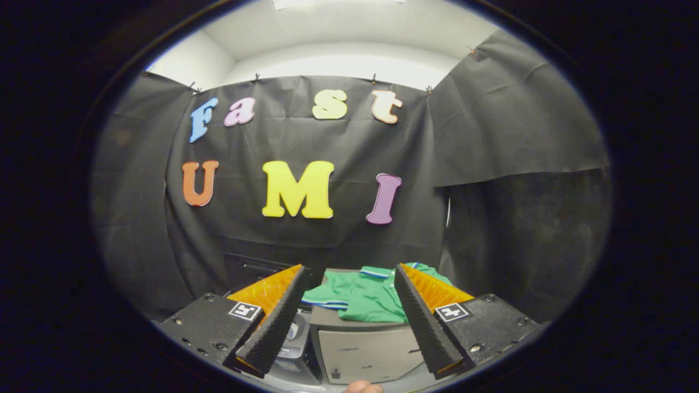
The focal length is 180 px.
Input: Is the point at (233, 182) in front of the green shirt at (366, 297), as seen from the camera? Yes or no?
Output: no
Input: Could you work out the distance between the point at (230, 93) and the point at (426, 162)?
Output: roughly 1431 mm
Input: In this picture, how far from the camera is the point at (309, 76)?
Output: roughly 832 mm
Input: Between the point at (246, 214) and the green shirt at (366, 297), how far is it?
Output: roughly 777 mm
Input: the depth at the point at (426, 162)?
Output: roughly 911 mm
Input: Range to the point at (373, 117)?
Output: roughly 891 mm
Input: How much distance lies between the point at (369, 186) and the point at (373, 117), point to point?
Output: roughly 458 mm
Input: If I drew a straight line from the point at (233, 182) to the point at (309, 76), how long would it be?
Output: roughly 885 mm
